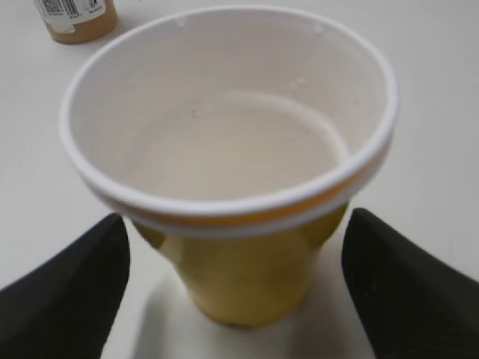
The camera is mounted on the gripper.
To get to the white label at x=62, y=14, which way along the depth axis does the paper cup at x=242, y=252 move, closer to the camera or farther from it?
Answer:
farther
I need the paper cup at x=242, y=252 at the white label at x=62, y=14. Do I move it left or right in the picture?
Answer:
left
